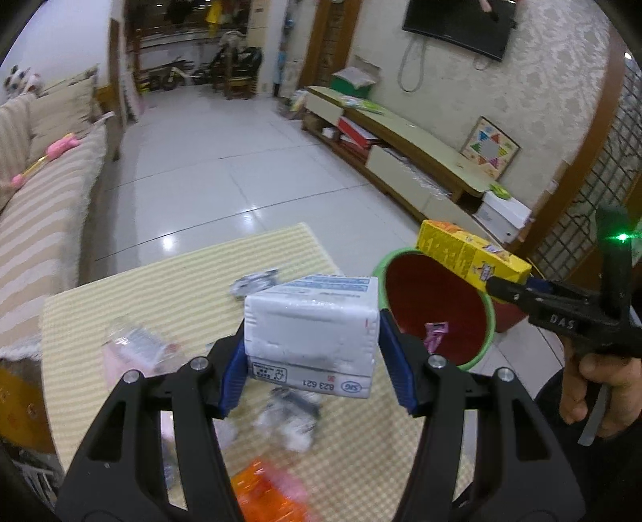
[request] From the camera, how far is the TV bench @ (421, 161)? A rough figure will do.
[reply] 113 centimetres
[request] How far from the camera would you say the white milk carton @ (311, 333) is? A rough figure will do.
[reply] 8 centimetres
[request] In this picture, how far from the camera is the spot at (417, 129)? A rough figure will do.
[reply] 135 centimetres
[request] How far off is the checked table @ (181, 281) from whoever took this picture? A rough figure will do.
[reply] 32 centimetres
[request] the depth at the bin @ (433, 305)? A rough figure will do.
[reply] 49 centimetres
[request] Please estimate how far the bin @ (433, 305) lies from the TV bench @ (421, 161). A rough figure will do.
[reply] 91 centimetres
